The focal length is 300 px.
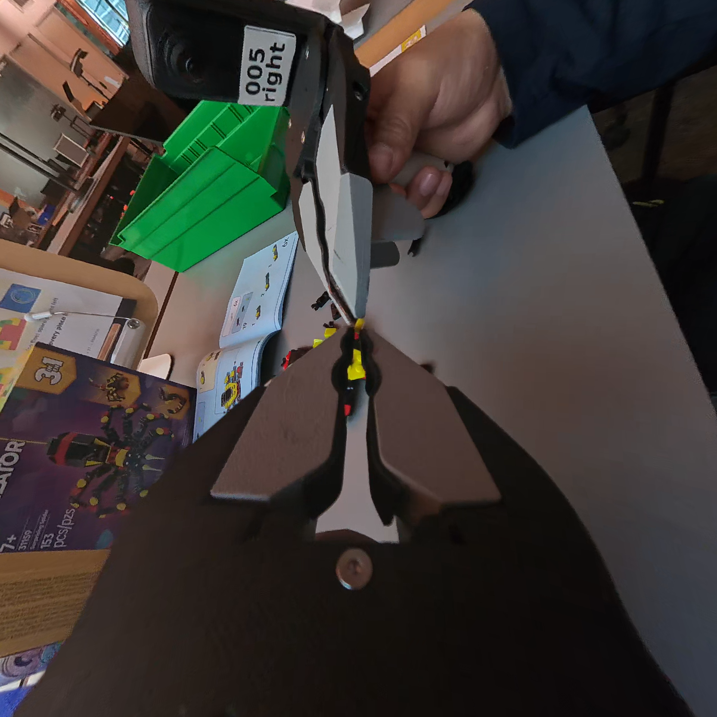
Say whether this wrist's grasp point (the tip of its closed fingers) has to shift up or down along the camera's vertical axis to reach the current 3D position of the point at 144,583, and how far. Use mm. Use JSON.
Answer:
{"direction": "down", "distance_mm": 53}

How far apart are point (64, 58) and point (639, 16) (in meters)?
7.810

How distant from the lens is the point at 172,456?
0.292 meters

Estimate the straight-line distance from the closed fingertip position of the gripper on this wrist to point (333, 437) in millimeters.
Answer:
82

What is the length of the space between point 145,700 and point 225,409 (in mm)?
263

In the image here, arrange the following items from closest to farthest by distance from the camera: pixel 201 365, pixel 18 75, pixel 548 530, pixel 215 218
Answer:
pixel 548 530
pixel 201 365
pixel 215 218
pixel 18 75

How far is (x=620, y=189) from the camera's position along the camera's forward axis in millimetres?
167

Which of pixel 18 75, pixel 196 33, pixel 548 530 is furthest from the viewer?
pixel 18 75

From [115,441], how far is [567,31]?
42.6cm

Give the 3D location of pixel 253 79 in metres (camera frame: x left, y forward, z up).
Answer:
(0.061, 0.174, 0.161)

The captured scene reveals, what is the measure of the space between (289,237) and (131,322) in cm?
20.5

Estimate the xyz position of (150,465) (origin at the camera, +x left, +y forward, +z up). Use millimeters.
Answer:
(190, 274, -98)

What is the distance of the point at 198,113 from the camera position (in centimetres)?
46.9

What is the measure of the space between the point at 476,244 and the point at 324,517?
0.210 meters

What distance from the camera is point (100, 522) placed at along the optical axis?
0.766 feet

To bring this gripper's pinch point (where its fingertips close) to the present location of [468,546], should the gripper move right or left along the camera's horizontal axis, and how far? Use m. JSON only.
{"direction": "right", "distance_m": 0.021}

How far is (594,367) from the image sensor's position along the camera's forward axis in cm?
14.4

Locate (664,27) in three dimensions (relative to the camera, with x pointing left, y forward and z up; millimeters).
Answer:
(-174, 171, 188)

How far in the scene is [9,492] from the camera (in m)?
0.201

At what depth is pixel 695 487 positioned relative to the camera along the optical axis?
11.3 centimetres

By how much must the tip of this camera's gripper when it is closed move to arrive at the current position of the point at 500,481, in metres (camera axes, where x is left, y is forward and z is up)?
(-0.032, -0.085, -0.043)

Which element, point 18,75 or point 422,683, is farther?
point 18,75

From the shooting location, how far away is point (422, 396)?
0.301ft

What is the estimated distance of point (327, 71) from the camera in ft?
0.496

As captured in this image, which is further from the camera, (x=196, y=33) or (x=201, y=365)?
(x=201, y=365)

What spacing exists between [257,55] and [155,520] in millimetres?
224
